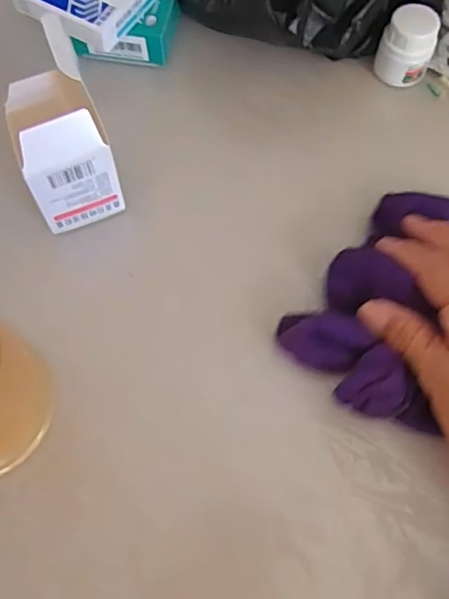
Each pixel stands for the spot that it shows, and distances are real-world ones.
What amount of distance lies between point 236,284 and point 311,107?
0.148 meters

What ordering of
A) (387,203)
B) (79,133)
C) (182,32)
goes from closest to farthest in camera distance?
(79,133), (387,203), (182,32)

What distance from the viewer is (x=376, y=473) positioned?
31.1cm

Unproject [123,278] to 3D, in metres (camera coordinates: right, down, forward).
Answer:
(-0.065, -0.013, 0.353)

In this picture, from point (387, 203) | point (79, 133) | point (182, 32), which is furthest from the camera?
point (182, 32)

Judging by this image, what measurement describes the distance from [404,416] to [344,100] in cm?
22.8

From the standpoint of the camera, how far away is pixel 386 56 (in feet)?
1.288

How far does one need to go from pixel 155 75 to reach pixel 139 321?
0.642 feet

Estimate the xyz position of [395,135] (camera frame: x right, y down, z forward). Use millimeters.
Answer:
(120, -115, 390)

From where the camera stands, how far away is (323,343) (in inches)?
12.27

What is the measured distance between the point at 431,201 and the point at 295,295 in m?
0.103

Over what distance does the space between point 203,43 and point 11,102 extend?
0.177 m

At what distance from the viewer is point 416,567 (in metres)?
0.295

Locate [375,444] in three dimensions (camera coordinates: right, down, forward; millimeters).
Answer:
(84, 81, 315)

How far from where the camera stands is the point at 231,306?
13.73 inches

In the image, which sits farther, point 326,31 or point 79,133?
point 326,31

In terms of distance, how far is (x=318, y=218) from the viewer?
369 mm

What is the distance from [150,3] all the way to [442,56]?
0.215m

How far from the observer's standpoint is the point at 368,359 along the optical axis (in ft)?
1.006

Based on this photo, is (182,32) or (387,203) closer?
(387,203)

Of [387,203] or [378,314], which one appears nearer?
[378,314]

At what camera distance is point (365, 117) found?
0.395m

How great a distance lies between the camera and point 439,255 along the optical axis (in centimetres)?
30.8
